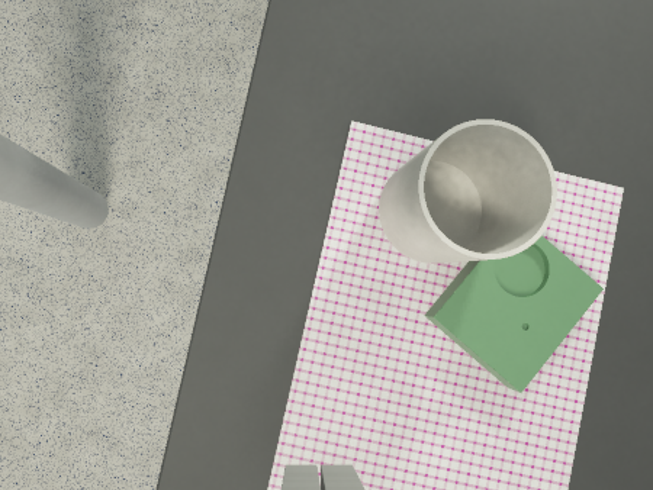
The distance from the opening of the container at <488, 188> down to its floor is 10.3 cm.
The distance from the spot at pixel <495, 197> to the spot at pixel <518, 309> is 8.8 cm.
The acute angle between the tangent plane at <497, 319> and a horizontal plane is 0 degrees.
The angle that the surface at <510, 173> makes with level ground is 90 degrees.
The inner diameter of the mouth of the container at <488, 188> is 8.2 cm.
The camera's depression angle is 81 degrees.
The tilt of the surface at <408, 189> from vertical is 0 degrees.
